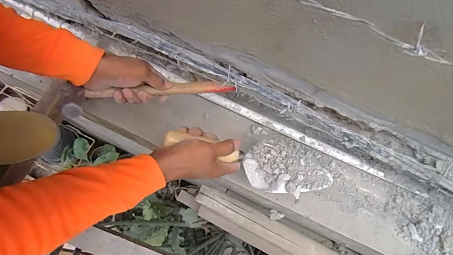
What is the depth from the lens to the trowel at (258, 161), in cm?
50.4
